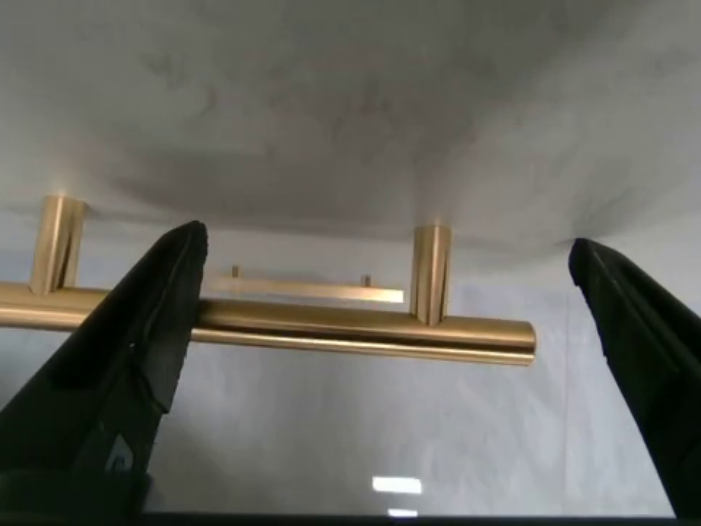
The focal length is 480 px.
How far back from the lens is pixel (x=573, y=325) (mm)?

555 millimetres

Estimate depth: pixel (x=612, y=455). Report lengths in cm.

54.6 centimetres

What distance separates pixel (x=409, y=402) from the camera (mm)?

544 millimetres

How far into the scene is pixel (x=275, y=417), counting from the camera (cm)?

53.9 centimetres

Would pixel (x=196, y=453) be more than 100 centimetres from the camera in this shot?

no

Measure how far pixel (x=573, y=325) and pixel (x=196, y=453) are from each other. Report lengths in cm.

45.4 centimetres

